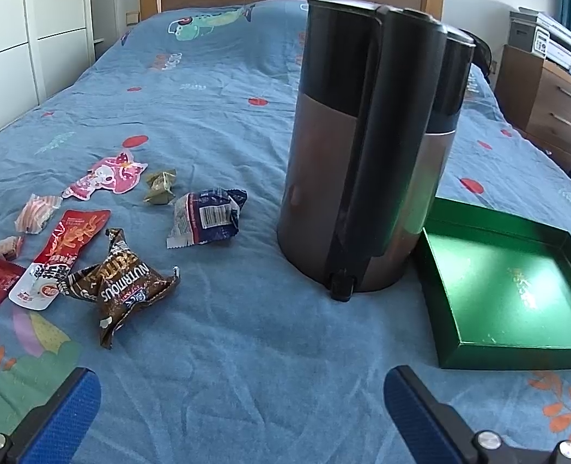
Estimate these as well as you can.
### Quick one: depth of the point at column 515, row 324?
10.8 in.

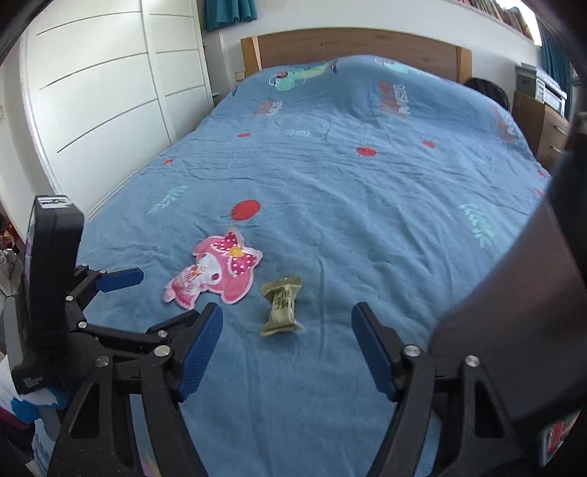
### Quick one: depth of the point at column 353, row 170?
14.5 in.

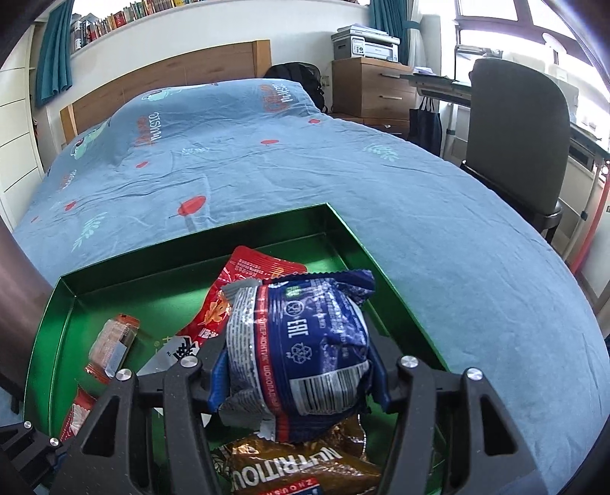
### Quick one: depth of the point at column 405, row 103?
49.2 in.

